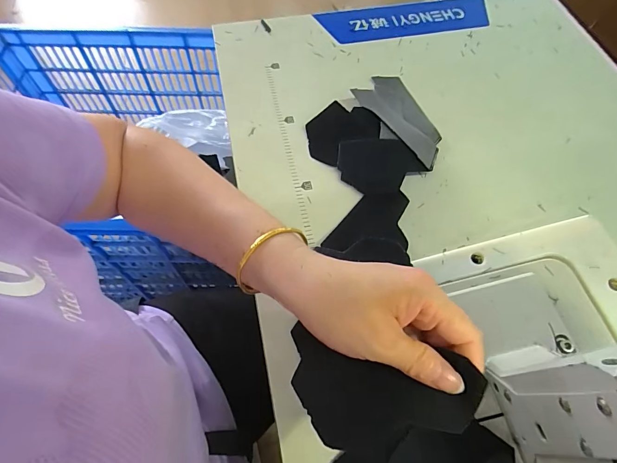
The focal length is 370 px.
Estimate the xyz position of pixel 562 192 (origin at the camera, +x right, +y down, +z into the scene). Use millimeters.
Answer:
(286, -44, 416)

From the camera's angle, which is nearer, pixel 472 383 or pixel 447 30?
pixel 472 383

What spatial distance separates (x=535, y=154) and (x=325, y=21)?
346 mm

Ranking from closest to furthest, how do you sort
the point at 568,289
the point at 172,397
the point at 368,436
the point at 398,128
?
the point at 172,397
the point at 368,436
the point at 568,289
the point at 398,128

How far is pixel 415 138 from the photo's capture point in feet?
1.420

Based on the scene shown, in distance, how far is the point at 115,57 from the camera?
0.801 m

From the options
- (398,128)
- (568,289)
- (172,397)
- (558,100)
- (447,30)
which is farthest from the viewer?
(447,30)

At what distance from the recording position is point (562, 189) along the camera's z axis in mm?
418

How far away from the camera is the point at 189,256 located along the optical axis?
685mm

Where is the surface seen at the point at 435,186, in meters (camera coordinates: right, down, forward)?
(0.142, -0.050, 0.413)

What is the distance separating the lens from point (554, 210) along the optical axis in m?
0.404

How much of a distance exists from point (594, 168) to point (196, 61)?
0.759m

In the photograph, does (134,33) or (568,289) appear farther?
(134,33)

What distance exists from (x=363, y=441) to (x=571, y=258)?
0.834 ft

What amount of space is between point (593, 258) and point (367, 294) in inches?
10.57

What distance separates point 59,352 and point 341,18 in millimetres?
567

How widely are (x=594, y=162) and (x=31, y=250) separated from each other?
0.554 metres

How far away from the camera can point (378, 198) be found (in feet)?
1.310

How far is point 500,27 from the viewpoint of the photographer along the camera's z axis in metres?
0.563

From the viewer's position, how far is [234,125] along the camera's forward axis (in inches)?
17.91

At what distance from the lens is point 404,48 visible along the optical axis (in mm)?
525

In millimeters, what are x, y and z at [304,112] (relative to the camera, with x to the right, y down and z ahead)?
(-5, -146, 454)
